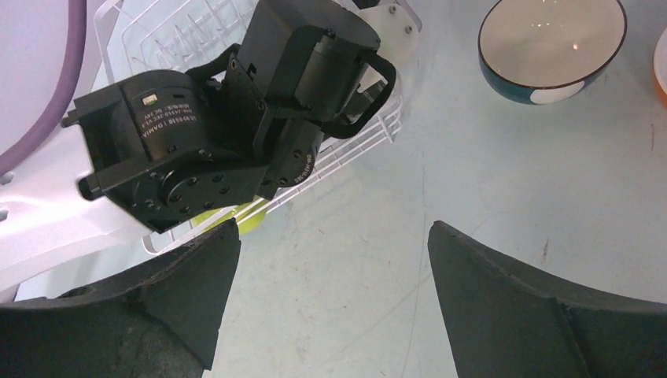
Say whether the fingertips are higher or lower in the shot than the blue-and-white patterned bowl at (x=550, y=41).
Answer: lower
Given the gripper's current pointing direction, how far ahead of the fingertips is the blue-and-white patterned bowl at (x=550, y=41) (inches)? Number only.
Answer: 9.7
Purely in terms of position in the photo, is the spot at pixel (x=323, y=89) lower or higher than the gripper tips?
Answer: higher
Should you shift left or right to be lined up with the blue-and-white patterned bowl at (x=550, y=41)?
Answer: right
